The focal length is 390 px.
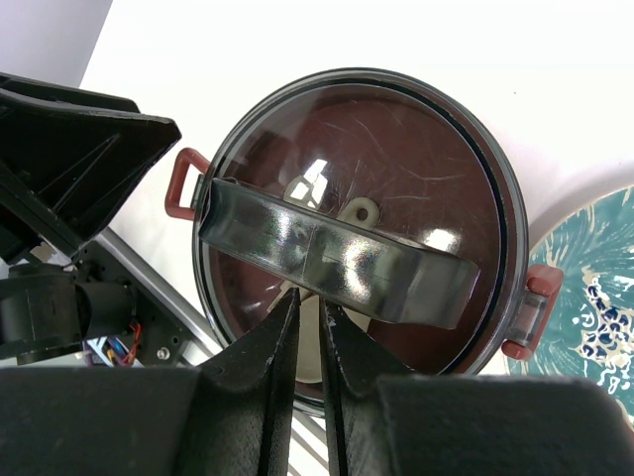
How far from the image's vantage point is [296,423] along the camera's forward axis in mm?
362

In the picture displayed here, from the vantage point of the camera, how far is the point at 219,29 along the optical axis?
1.349ft

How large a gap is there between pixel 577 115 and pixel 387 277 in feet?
0.80

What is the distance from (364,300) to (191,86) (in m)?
0.39

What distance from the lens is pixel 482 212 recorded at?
0.14 meters

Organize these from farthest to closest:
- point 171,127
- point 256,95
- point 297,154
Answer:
1. point 256,95
2. point 171,127
3. point 297,154

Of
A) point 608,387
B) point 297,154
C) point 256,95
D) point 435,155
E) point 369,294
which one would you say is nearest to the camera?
point 369,294

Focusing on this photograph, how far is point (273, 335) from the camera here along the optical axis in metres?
0.10

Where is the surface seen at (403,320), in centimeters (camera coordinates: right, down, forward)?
(2.6, 2.4, 11.8)

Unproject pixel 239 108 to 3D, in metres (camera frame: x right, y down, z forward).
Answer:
(-0.080, -0.137, 0.398)

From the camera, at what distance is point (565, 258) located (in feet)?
0.84

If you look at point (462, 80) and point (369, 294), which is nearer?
point (369, 294)

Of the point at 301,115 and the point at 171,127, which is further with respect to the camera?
the point at 171,127

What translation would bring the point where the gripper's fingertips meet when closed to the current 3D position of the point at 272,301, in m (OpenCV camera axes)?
(-0.017, 0.008, 0.032)

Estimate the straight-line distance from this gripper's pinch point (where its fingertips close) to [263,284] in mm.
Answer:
42

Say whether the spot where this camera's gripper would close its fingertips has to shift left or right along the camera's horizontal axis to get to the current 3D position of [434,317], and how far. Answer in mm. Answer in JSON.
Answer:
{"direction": "right", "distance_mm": 41}

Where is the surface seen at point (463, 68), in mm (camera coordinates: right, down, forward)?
(116, -136, 305)

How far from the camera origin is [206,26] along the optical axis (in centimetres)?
42.0

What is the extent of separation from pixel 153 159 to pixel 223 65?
251 millimetres

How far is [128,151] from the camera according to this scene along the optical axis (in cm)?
18.9

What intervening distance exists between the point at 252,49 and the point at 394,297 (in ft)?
1.18

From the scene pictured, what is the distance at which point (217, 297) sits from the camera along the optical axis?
0.19 m

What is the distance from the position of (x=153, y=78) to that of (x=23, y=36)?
20.6 cm

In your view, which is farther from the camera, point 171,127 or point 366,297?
point 171,127

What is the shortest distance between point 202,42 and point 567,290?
1.375 feet

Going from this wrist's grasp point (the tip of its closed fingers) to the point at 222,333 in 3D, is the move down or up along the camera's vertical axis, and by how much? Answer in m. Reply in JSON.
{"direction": "down", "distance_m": 0.023}

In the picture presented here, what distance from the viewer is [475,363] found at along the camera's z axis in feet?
0.44
